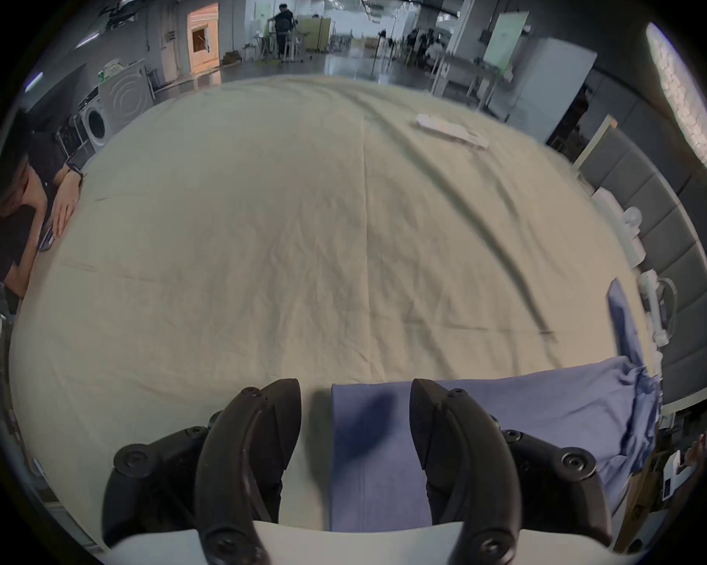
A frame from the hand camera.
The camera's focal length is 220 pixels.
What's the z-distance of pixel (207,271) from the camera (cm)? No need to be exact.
13 cm.
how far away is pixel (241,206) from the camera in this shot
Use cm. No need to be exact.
16 cm.
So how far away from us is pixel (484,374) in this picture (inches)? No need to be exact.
5 in.
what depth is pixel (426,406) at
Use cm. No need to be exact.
9 cm.
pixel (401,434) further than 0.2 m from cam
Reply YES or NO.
NO.
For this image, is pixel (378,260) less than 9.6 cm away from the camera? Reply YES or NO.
NO.
